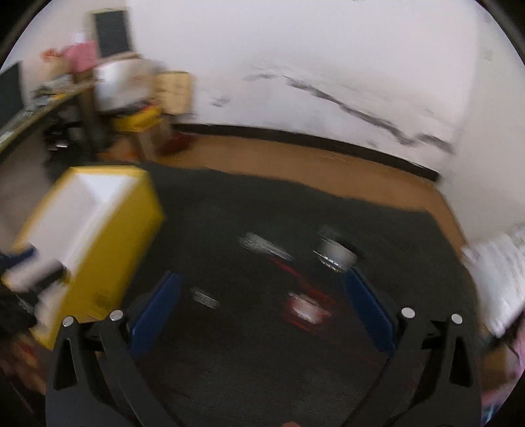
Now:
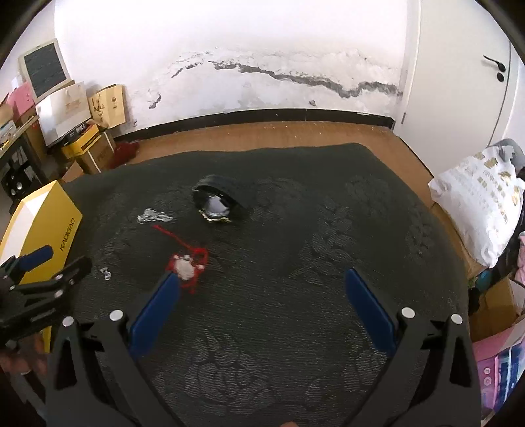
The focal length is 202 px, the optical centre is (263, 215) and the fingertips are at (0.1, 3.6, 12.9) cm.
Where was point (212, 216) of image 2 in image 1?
[334, 265]
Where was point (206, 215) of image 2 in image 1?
[326, 261]
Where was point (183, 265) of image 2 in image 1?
[308, 307]
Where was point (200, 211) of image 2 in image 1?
[316, 254]
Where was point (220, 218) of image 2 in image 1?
[343, 270]
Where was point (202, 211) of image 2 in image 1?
[319, 255]
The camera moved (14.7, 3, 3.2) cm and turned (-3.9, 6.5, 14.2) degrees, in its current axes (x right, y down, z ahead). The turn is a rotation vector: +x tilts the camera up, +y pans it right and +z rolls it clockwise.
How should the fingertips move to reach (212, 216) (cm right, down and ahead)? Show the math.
Same point in image 1: (334, 265)
Lens distortion: small
With the camera's turn undone = (334, 265) rotated by (3.9, -6.5, -14.2) degrees = (317, 234)
Parallax in x = 317 − 212 = 105 px
Pixels from centre = 317 − 263 = 54 px
Depth = (focal length × move right − pixels from centre × move ahead) / parallax = (202 × 14.7 − 54 × 3.2) / 105 = (2969.4 − 172.8) / 105 = 2796.6 / 105 = 26.6 cm
Right of the camera ≈ -7.0 cm
Down from the camera ≈ 0.2 cm
From the fingertips = (right, down, depth) − fingertips = (-7.0, 0.2, 26.6) − (0.1, 3.6, 12.9) = (-7.1, -3.4, 13.7) cm
Between the fingers? no
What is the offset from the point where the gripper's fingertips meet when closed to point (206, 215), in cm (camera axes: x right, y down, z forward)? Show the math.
Same point in image 1: (326, 261)
Lens distortion: small
With the camera's turn undone = (326, 261) rotated by (3.9, -6.5, -14.2) degrees = (309, 232)
Parallax in x = 309 − 206 = 103 px
Pixels from centre = 309 − 263 = 46 px
Depth = (focal length × move right − pixels from centre × move ahead) / parallax = (202 × 14.7 − 46 × 3.2) / 103 = (2969.4 − 147.2) / 103 = 2822.2 / 103 = 27.4 cm
Right of the camera ≈ -8.0 cm
Down from the camera ≈ 0.1 cm
From the fingertips = (right, down, depth) − fingertips = (-8.0, 0.1, 27.4) − (0.1, 3.6, 12.9) = (-8.1, -3.5, 14.5) cm
Between the fingers? no
